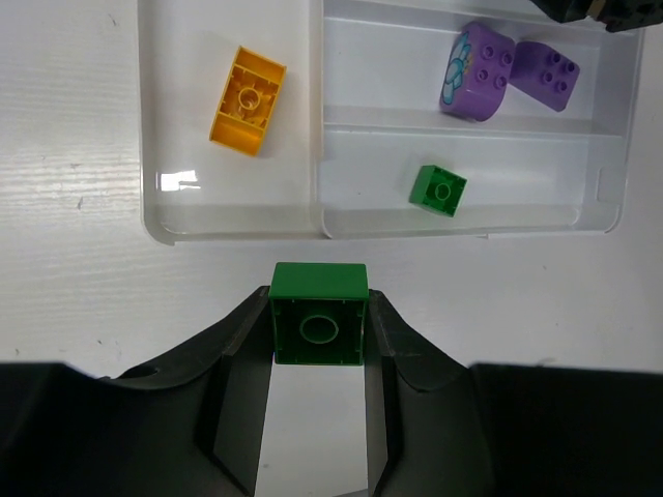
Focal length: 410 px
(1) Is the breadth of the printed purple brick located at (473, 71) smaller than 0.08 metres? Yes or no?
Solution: Yes
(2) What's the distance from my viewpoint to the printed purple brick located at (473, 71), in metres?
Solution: 0.285 metres
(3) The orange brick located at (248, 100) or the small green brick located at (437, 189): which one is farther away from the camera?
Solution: The small green brick
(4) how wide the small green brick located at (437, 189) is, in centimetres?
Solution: 3.9 centimetres
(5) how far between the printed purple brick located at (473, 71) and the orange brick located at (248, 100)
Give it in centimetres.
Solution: 15.9 centimetres
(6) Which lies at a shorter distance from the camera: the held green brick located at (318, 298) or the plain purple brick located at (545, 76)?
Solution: The held green brick
